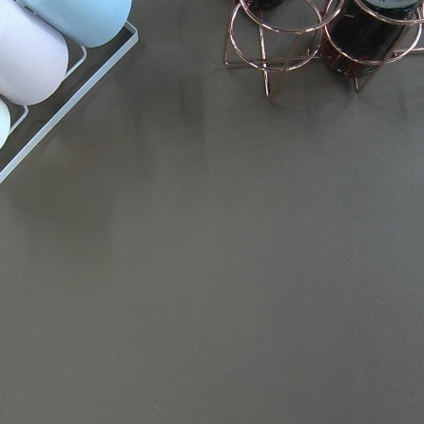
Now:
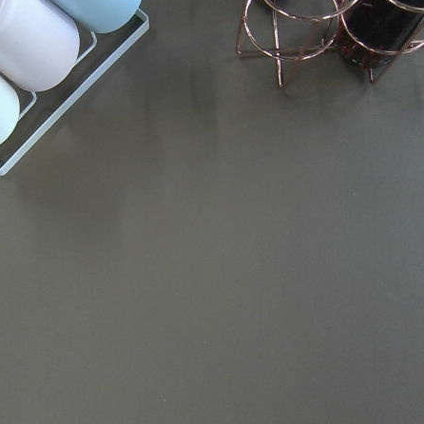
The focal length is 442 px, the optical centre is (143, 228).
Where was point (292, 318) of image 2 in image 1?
[282, 324]
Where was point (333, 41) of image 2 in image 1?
[317, 51]
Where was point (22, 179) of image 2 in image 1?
[15, 190]
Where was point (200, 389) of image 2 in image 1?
[192, 396]
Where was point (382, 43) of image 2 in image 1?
[366, 52]
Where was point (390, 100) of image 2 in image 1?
[375, 108]
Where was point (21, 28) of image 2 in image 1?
[10, 44]
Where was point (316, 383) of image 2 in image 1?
[306, 388]
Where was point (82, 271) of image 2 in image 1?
[74, 280]
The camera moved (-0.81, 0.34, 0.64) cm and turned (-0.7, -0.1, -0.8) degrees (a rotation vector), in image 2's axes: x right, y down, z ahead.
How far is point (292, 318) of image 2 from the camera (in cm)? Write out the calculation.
In image 1: (282, 324)
Lens distortion: small
Corrected for the turn = (282, 324) rotated by (0.7, 0.1, 0.8) degrees = (281, 320)
Disparity in x = 281 - 292 = -11 px
Pixels from centre = 281 - 143 = 138 px
Depth = (focal length × move right - pixels from centre × move ahead) / disparity = (442 × (-0.81) - 138 × 0.64) / (-11) = (-358.02 - 88.32) / (-11) = -446.34 / (-11) = 40.6 cm
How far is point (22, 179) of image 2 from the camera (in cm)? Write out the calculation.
In image 1: (15, 190)
Lens distortion: small
Corrected for the turn = (15, 190) rotated by (0.7, 0.1, 0.8) degrees = (16, 183)
Disparity in x = 16 - 22 = -6 px, too small to triangulate
Depth ≈ 45.6 cm
